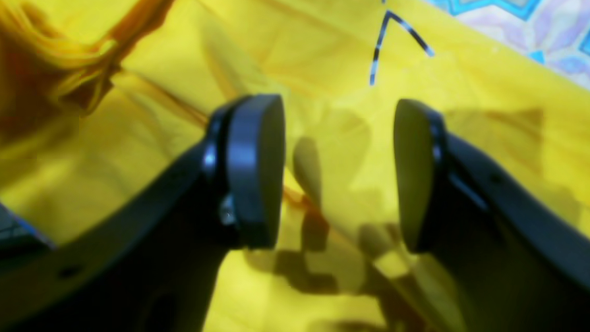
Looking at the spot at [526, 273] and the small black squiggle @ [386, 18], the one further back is the small black squiggle @ [386, 18].
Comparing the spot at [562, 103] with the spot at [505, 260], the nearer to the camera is the spot at [505, 260].
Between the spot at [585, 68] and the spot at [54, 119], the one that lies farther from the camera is the spot at [54, 119].
